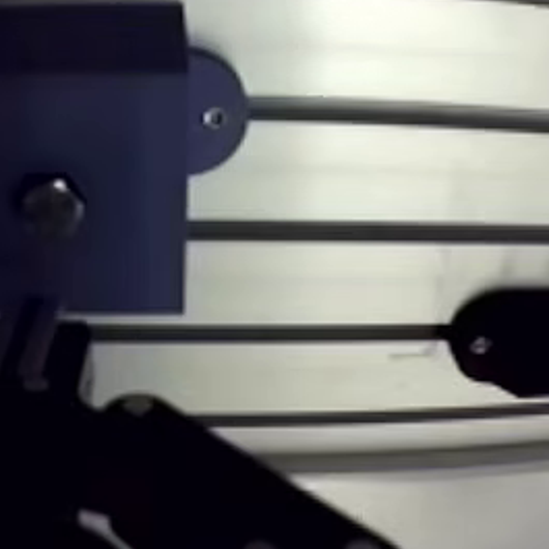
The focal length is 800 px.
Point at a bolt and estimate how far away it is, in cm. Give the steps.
Pixel: (48, 204)
Opposite edges: (39, 181), (67, 237)
Apparent span = √((67 - 39)² + (237 - 181)²) = 63 px
Real span ≈ 1.7 cm
Distance from the camera = focal length × real span / apparent span = 800 × 1.7 / 63 = 21.6 cm
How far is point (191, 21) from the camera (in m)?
0.257
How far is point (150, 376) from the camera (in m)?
0.339
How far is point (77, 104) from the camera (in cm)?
19.9
